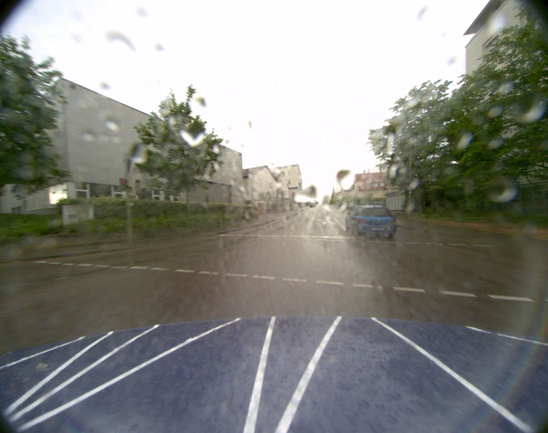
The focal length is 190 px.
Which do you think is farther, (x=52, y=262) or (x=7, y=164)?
(x=7, y=164)

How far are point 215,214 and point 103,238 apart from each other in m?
7.55

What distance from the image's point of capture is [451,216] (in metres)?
13.0

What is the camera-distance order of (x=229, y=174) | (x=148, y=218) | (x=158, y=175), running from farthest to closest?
(x=229, y=174)
(x=148, y=218)
(x=158, y=175)

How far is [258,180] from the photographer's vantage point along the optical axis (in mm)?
42384

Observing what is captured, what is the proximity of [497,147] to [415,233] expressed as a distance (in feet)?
15.6

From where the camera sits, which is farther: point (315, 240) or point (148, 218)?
point (148, 218)

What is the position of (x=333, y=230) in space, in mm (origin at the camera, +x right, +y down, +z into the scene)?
(3625, 888, 11877)

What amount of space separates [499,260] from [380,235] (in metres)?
3.12

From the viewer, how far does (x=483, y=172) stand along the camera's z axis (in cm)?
1068

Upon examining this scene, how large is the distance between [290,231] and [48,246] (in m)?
11.6

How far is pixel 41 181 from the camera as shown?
10586 mm

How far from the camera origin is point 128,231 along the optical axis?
343 inches

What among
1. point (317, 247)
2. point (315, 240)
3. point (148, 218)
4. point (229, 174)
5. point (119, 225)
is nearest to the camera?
point (317, 247)

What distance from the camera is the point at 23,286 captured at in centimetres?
464

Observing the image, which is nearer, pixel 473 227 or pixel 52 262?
pixel 52 262

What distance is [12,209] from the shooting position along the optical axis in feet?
80.7

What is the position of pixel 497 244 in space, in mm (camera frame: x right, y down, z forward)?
(8322, 1048, 7225)

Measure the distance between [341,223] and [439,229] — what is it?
6187 mm

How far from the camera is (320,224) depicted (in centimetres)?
1525

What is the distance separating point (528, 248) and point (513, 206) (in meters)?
9.75

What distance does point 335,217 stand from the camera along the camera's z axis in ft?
70.1

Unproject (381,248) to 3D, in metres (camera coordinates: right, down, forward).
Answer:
(3.98, 1.20, 7.19)
